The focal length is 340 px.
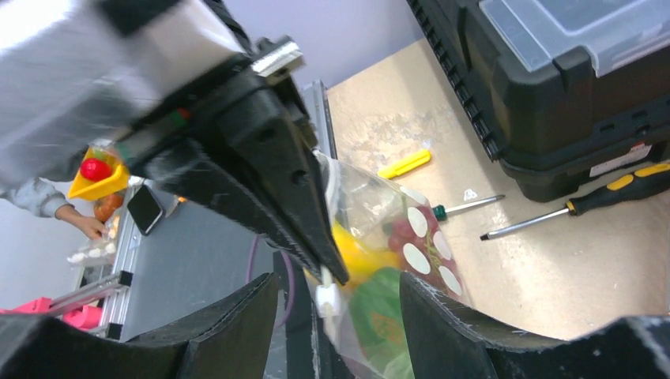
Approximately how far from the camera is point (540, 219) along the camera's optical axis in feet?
1.286

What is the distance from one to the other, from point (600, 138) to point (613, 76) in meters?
0.064

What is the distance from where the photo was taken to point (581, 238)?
0.370m

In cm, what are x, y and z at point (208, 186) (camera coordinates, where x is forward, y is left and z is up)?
(13.4, 5.2, 0.3)

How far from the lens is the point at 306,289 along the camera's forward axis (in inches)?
19.90

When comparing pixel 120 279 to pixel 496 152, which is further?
pixel 120 279

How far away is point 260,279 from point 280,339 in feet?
1.342

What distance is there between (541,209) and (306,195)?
35.0 centimetres

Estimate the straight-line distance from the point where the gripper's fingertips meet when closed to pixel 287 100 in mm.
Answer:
89

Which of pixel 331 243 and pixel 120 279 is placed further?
pixel 120 279

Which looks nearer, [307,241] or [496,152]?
[307,241]

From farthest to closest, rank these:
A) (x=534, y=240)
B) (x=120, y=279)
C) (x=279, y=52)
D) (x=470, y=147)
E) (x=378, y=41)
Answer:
(x=120, y=279)
(x=378, y=41)
(x=470, y=147)
(x=534, y=240)
(x=279, y=52)

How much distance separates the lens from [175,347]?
0.051 metres

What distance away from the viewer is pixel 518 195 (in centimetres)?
42.2

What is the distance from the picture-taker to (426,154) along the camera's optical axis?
500 millimetres

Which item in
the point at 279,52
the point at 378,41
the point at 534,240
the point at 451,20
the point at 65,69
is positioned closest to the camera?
the point at 65,69

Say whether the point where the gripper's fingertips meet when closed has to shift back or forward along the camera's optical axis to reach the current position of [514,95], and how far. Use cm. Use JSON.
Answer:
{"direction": "forward", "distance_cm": 11.9}

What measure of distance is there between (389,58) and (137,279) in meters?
0.692

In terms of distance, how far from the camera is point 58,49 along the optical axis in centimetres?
6.6

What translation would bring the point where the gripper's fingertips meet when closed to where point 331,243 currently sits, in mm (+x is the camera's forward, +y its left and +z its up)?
(37, 3, 9)

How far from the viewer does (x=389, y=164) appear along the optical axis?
542mm

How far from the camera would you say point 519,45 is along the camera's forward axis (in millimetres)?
268

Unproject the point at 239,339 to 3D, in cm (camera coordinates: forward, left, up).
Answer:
(7.9, 2.3, -3.4)

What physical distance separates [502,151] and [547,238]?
0.131 metres

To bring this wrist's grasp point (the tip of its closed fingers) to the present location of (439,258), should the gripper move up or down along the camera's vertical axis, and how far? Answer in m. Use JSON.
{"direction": "down", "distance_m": 0.022}

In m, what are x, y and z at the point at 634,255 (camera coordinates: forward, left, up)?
(0.341, -0.296, -0.062)

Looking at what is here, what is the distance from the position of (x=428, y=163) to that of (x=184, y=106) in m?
0.428
